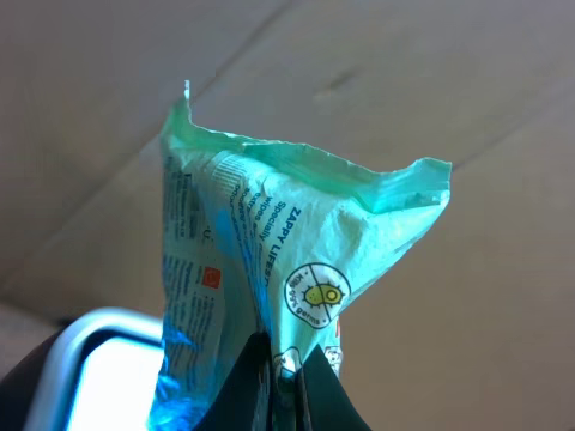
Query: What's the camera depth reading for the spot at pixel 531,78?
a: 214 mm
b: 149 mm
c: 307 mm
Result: a: 214 mm
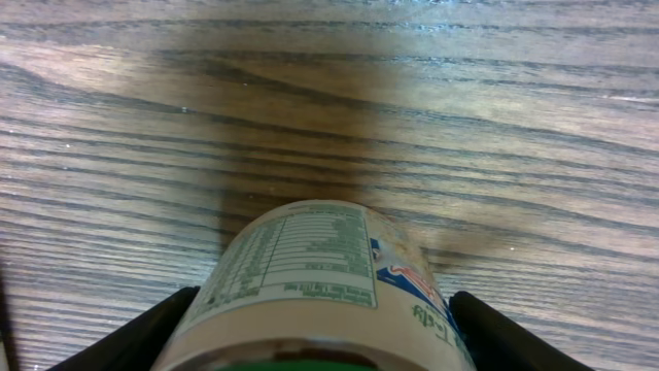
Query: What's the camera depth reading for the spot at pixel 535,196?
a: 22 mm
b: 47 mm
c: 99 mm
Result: c: 99 mm
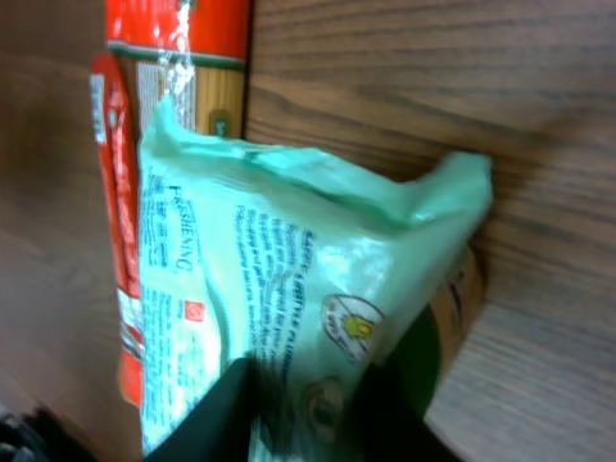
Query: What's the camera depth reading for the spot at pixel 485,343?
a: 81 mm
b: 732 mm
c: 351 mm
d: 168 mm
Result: d: 168 mm
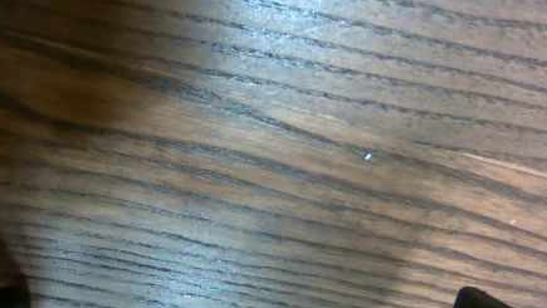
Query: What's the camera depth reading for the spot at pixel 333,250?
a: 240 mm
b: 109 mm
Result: b: 109 mm
